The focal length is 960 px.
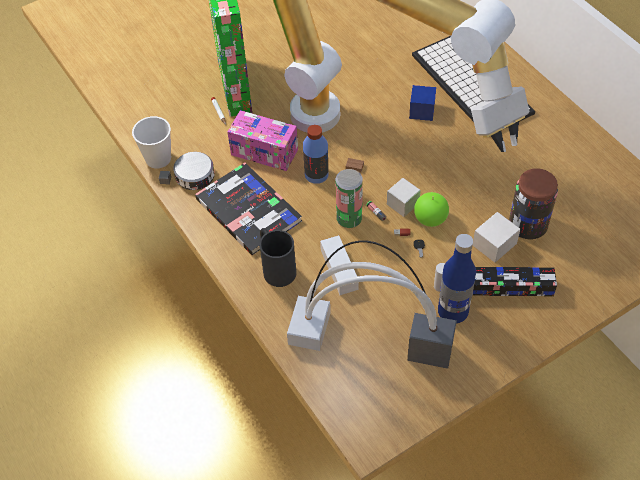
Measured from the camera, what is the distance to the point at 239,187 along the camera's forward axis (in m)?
2.033

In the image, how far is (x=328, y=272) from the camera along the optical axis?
67.57 inches

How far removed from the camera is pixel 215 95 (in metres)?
2.215

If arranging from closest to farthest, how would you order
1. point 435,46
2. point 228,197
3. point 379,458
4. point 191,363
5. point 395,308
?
point 379,458 < point 395,308 < point 228,197 < point 435,46 < point 191,363

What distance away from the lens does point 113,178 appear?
9.484 feet

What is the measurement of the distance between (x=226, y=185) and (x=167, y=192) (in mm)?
129

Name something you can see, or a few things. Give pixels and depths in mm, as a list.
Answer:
- book (247, 206): 2003 mm
- cup (153, 141): 2103 mm

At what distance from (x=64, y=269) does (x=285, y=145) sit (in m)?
0.981

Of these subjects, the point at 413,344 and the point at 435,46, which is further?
the point at 435,46

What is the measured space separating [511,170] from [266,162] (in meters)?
0.526

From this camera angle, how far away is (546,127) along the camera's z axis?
6.988 feet

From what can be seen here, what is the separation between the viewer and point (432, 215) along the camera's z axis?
193.2cm

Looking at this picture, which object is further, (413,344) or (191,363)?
(191,363)

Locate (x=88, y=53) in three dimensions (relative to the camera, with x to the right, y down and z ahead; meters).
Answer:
(-0.556, -0.448, 2.309)

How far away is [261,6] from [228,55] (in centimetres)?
41.3

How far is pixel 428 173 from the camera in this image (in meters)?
2.063

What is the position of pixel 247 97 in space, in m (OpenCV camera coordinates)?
(-0.161, -0.317, 2.137)

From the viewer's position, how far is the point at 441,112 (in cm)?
216.5
